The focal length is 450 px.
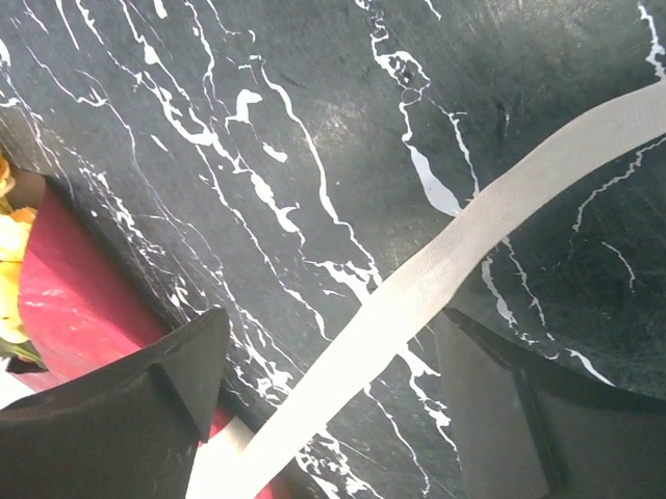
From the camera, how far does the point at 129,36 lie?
0.183 metres

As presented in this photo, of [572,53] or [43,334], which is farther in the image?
[43,334]

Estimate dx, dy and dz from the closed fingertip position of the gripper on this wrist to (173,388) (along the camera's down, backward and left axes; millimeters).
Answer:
(9, 58, 26)

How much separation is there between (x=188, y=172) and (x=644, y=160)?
173 mm

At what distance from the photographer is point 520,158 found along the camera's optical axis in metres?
0.123

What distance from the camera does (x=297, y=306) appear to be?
21.2 cm

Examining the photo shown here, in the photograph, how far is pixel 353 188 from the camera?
0.160 m

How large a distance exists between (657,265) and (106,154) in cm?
24.3

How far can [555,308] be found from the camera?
0.459 feet

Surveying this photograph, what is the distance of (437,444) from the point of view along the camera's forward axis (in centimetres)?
20.8

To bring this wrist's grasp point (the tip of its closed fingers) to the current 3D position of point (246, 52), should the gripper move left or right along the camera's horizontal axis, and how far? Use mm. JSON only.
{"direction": "left", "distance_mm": 23}

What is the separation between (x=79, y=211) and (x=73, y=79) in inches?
3.84

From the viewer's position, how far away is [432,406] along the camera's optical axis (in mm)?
196

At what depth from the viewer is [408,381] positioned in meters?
0.196

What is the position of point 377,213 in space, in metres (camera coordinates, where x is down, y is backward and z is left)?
(-0.013, -0.159, -0.016)

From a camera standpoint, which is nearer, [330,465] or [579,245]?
[579,245]

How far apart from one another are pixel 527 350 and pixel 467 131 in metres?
0.064

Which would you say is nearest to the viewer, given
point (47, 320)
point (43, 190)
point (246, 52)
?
point (246, 52)

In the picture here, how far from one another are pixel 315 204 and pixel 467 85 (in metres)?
0.073

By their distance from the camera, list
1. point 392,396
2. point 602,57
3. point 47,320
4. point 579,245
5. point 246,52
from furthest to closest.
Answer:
1. point 47,320
2. point 392,396
3. point 246,52
4. point 579,245
5. point 602,57

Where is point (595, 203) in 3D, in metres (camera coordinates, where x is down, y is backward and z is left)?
(-0.012, -0.118, -0.069)

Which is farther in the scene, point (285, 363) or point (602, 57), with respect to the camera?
point (285, 363)

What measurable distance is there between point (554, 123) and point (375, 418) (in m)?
0.165

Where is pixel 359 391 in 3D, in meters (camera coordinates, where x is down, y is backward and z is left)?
(0.070, -0.220, -0.013)

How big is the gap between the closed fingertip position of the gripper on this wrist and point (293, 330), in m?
0.078

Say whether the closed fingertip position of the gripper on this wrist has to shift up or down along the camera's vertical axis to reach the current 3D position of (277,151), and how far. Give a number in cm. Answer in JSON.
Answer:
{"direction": "up", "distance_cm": 5.6}

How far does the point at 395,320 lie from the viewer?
0.175m
